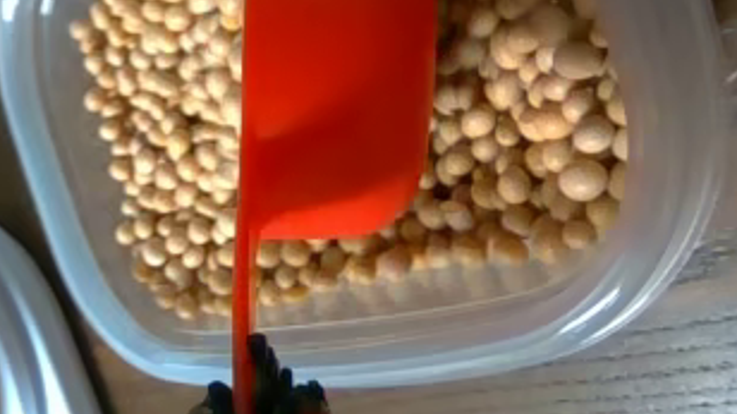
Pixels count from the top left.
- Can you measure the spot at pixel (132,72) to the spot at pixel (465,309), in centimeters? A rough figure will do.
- My estimate is 11 centimeters.
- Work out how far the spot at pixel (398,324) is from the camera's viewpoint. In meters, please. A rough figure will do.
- About 0.15 meters.
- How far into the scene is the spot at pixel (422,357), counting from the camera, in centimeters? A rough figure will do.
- Its depth is about 14 centimeters.
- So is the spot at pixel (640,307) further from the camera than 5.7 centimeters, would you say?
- yes
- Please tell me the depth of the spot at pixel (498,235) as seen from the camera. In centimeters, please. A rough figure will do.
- I'd say 15 centimeters.
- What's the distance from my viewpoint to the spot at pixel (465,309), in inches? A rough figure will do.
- It's about 5 inches away.
